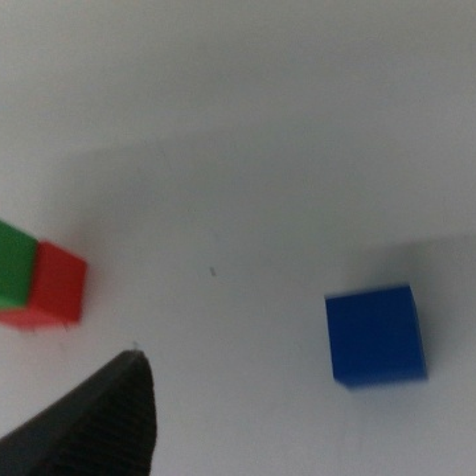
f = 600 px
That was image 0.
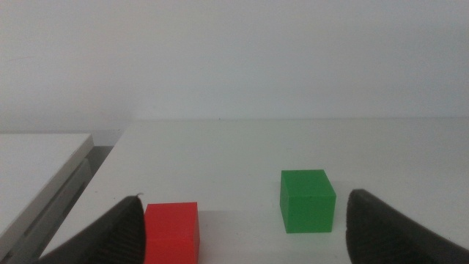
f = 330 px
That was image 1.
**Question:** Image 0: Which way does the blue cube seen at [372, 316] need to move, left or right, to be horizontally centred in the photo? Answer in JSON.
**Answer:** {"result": "left"}

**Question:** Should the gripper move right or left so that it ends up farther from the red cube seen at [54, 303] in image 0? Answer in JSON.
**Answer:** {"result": "right"}

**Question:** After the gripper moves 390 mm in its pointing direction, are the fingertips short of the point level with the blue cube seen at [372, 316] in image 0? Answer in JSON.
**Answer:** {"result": false}

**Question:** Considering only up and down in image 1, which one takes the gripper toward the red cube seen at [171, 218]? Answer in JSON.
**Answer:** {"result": "down"}

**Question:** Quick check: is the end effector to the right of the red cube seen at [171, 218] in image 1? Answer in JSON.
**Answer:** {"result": true}

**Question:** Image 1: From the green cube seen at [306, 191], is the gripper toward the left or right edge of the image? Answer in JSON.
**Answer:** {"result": "left"}

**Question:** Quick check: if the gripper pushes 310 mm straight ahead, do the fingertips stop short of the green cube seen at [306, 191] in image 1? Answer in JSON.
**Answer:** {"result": false}

